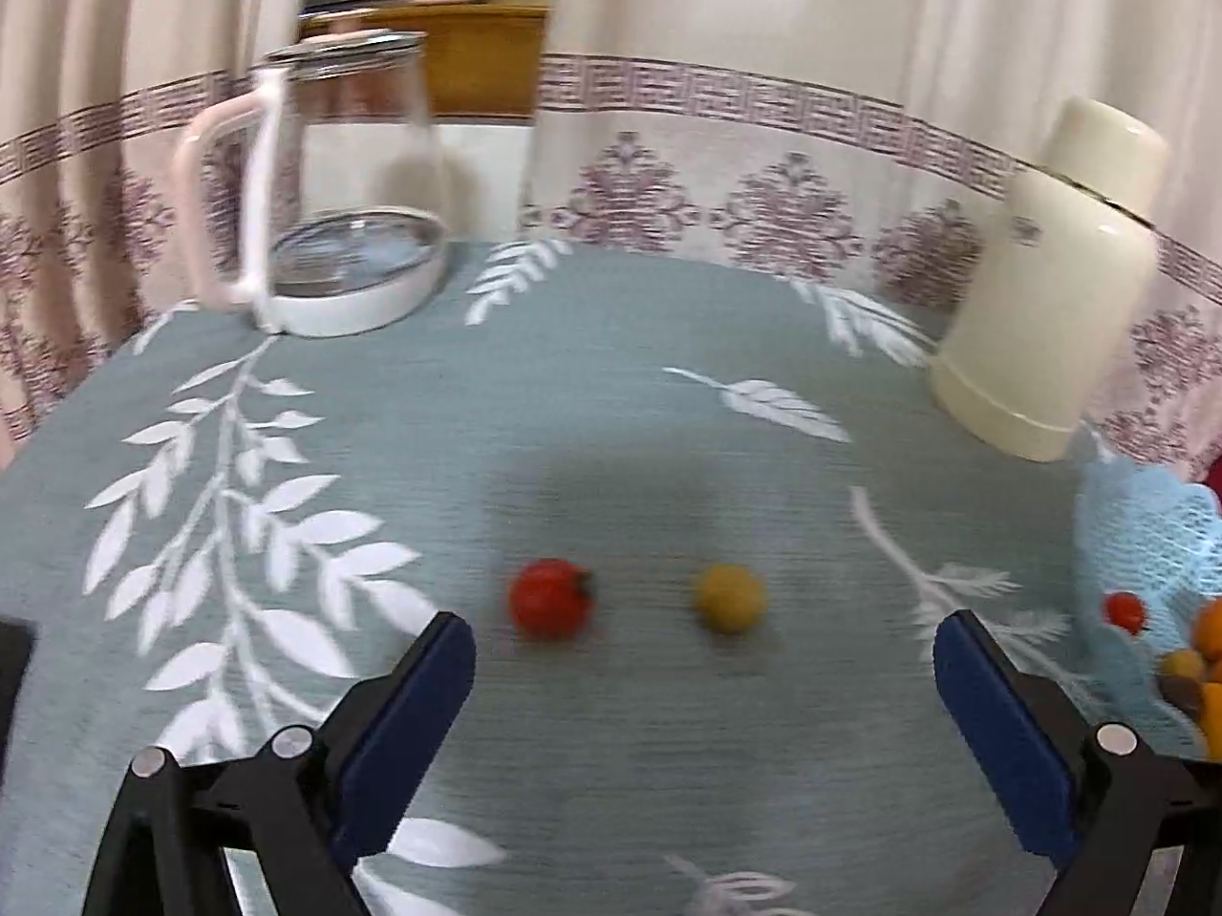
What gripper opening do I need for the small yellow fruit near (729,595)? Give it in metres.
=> Maybe 0.025 metres.
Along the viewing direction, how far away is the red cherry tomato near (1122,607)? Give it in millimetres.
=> 226 millimetres or so.
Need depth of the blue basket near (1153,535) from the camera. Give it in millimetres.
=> Roughly 276 millimetres.
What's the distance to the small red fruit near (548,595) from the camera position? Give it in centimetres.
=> Roughly 18.6 centimetres from the viewpoint.
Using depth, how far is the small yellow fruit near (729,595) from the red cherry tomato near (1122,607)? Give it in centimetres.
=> 19.8 centimetres or so.
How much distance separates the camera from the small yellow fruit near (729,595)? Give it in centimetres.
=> Looks like 20.5 centimetres.
